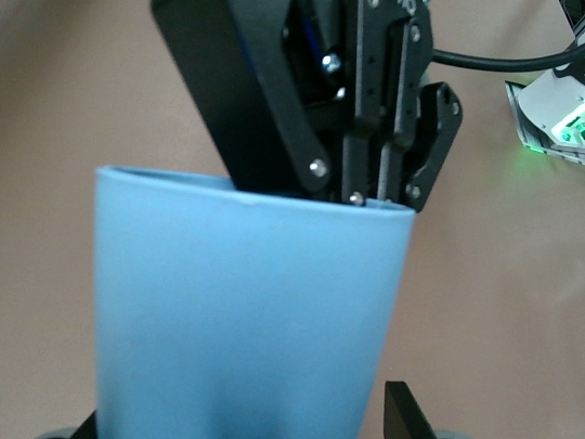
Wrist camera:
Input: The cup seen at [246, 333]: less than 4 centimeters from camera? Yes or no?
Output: no
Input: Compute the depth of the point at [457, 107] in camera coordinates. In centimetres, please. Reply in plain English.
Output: Estimated at 18.4 centimeters.
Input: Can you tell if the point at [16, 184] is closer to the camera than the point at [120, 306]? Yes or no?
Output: no
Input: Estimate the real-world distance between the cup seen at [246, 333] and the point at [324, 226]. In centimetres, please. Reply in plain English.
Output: I'd say 3.0 centimeters.
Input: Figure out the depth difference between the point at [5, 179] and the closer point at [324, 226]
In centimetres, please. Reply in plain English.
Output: The point at [5, 179] sits 40.8 centimeters further back.
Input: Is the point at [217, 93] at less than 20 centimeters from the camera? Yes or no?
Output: yes
